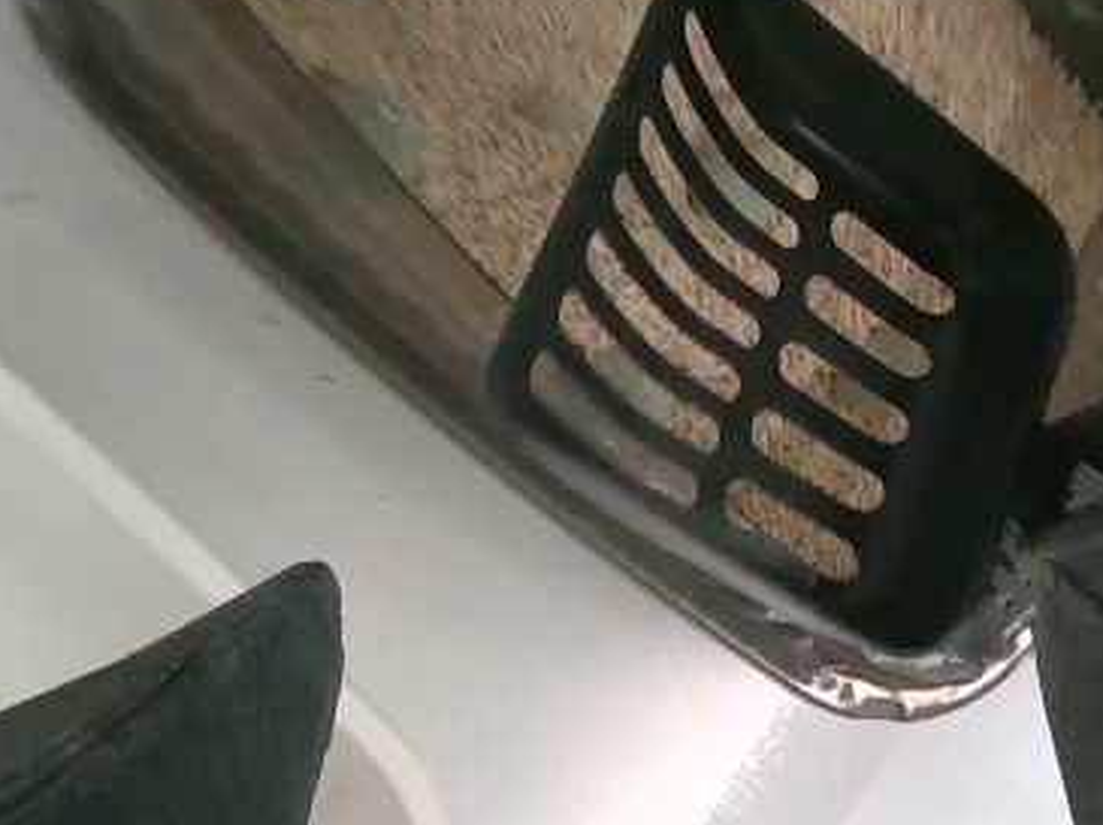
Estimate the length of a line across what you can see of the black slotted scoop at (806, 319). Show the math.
Physical span ≈ 10.1 cm
Edge pixels: (696, 564), (910, 90)
Apparent span = sqrt((910 - 696)^2 + (564 - 90)^2) = 520 px
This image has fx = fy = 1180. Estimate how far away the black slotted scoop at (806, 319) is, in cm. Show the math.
Distance = focal length * physical span / apparent span = 1180 * 10.1 / 520 = 22.9 cm
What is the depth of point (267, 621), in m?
0.126
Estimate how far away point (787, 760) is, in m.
0.413
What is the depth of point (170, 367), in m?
0.333
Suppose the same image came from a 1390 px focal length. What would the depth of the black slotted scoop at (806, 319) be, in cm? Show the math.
Distance = focal length * physical span / apparent span = 1390 * 10.1 / 520 = 27.0 cm
